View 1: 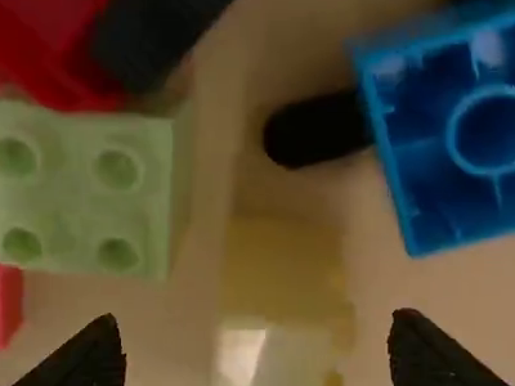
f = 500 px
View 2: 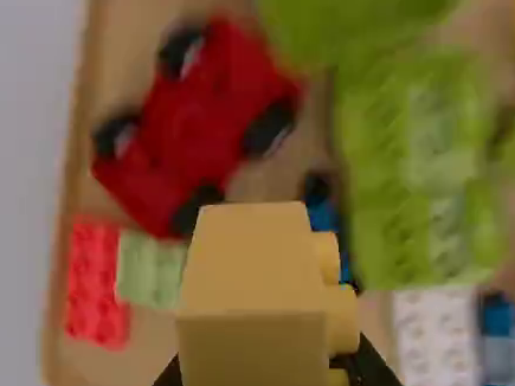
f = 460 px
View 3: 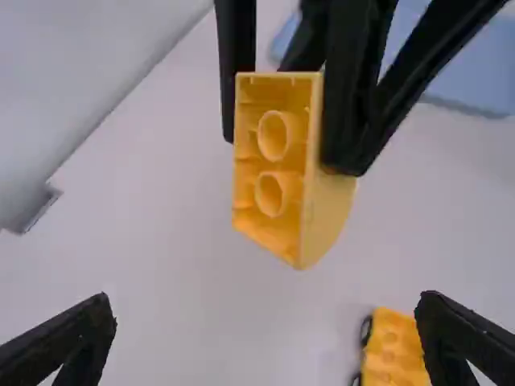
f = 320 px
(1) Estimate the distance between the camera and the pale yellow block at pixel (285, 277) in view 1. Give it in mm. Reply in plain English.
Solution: The pale yellow block at pixel (285, 277) in view 1 appears at a camera distance of 93 millimeters.
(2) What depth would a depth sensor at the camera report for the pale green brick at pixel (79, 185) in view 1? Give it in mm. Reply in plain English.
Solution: Relative to the camera, the pale green brick at pixel (79, 185) in view 1 sits at a depth of 87 millimeters.
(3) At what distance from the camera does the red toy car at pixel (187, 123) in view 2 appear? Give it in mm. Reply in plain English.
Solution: The red toy car at pixel (187, 123) in view 2 lies at roughly 191 millimeters from the camera.
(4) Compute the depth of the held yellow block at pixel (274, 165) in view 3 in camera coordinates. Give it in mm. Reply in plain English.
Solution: The held yellow block at pixel (274, 165) in view 3 has a depth from the camera of 83 millimeters.
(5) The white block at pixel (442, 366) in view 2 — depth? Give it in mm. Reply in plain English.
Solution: From the lens, the white block at pixel (442, 366) in view 2 is about 194 millimeters away.
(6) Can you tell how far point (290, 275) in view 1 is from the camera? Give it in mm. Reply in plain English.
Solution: The camera sees point (290, 275) in view 1 at a depth of 93 millimeters.
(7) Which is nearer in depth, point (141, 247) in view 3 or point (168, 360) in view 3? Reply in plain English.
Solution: Comparing point (141, 247) in view 3 and point (168, 360) in view 3, the smaller distance from the camera belongs to point (168, 360) in view 3.
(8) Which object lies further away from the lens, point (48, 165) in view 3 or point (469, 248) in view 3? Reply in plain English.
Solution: Of point (48, 165) in view 3 and point (469, 248) in view 3, the more remote from the camera is point (48, 165) in view 3.
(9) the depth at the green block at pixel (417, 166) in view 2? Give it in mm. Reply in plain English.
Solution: The distance from the camera to the green block at pixel (417, 166) in view 2 is 173 millimeters.
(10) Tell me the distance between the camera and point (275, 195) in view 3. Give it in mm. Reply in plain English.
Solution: The estimated depth of point (275, 195) in view 3 from the camera is 84 millimeters.
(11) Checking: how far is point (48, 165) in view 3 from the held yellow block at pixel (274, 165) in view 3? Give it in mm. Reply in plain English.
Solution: The actual distance between point (48, 165) in view 3 and the held yellow block at pixel (274, 165) in view 3 is close to 440 millimeters.
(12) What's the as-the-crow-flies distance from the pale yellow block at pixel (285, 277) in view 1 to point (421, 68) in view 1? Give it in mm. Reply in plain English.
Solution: Straight-line distance, the pale yellow block at pixel (285, 277) in view 1 to point (421, 68) in view 1: 43 millimeters.
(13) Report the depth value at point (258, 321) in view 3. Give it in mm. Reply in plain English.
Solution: Measured from the camera, point (258, 321) in view 3 is 298 millimeters away.
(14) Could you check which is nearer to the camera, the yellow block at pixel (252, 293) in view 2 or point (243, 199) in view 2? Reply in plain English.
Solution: For the yellow block at pixel (252, 293) in view 2 versus point (243, 199) in view 2, closer to the camera is the yellow block at pixel (252, 293) in view 2.
